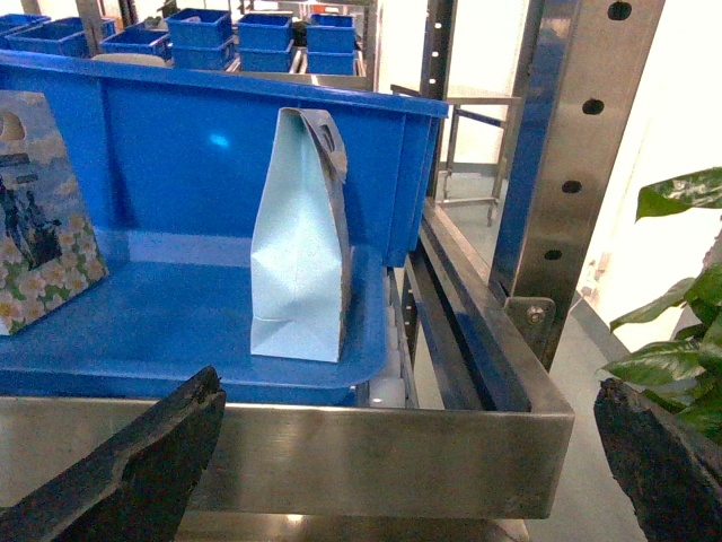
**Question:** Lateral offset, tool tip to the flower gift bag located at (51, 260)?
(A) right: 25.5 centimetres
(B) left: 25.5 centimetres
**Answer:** B

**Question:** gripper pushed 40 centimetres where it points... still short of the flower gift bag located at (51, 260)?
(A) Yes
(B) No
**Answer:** B

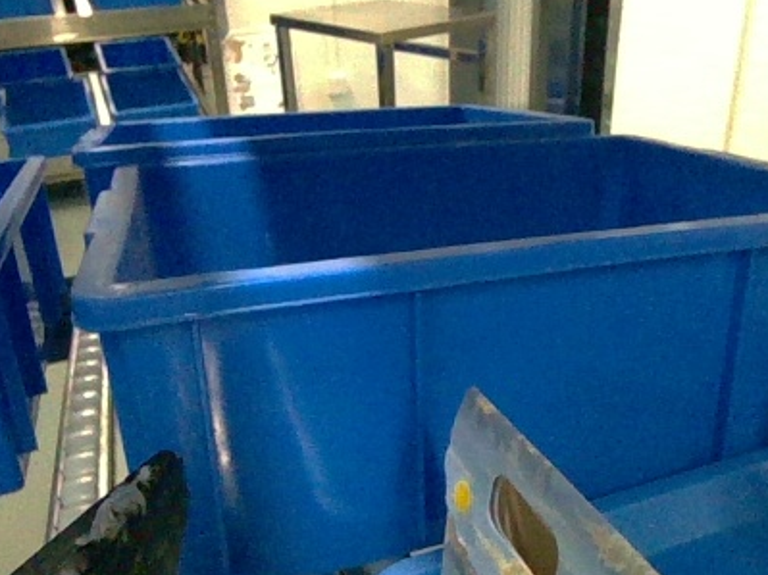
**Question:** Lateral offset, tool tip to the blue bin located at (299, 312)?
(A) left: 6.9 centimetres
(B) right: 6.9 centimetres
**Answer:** A

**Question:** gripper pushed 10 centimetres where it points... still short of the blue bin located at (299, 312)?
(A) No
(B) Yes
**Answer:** B

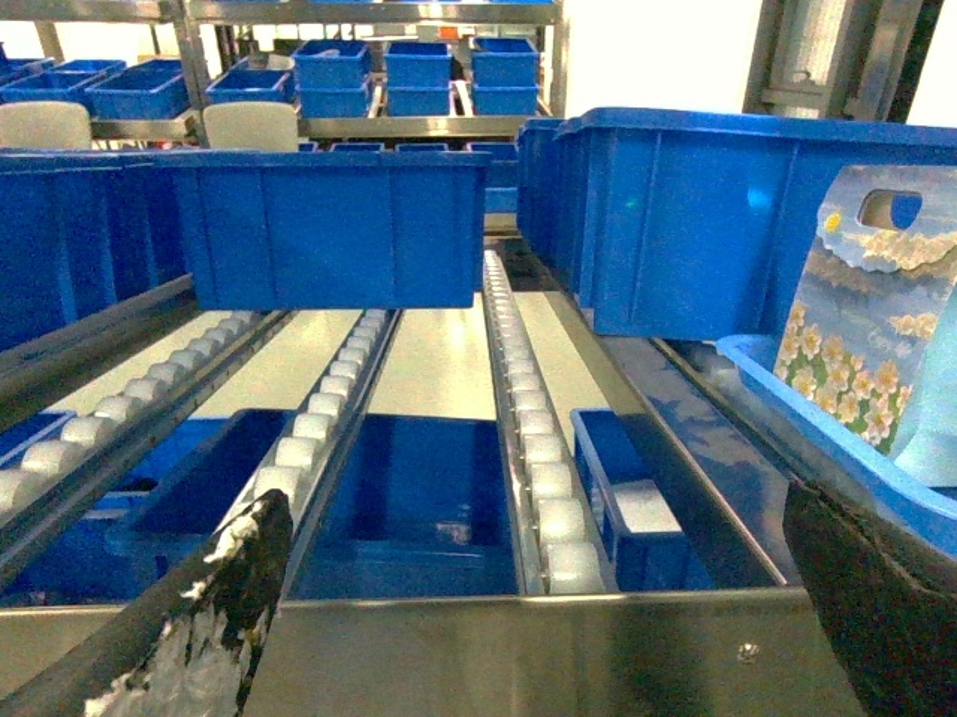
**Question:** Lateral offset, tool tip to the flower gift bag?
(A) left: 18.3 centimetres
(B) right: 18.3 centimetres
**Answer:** B

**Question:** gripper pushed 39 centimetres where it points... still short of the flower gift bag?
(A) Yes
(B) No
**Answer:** B

